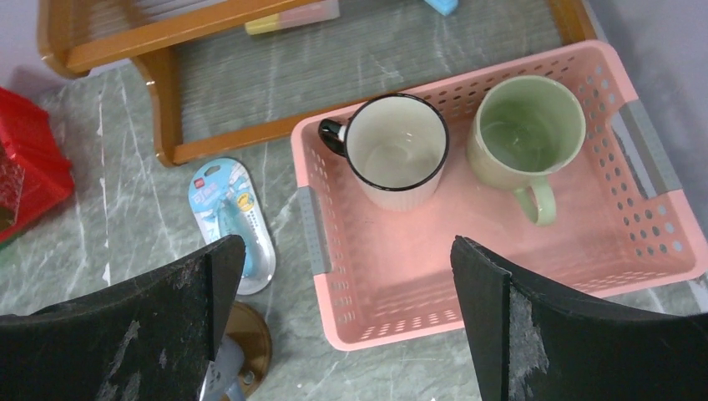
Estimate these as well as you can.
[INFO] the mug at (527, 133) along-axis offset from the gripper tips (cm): 20.9
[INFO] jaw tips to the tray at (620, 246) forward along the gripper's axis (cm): 10.7
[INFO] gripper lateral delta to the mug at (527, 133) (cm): right by 17.6
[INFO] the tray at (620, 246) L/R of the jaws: right
